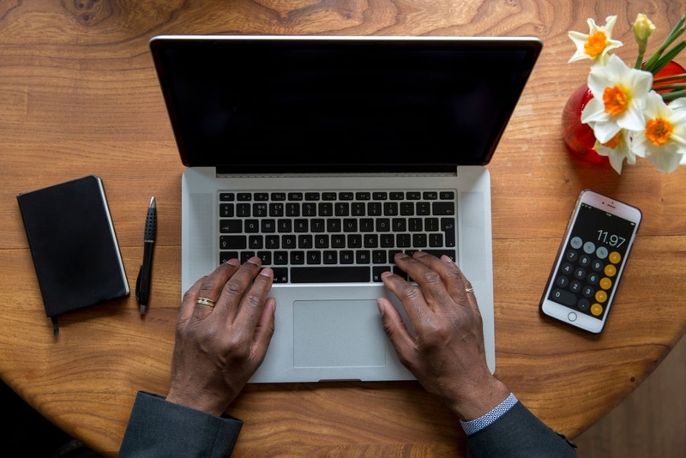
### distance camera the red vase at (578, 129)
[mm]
791 mm

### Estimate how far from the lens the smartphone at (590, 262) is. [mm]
809 mm

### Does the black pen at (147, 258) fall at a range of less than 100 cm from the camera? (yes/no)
yes

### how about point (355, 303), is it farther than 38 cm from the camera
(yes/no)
yes

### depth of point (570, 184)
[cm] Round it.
83 cm

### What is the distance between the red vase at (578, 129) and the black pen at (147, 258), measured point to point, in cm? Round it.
49 cm

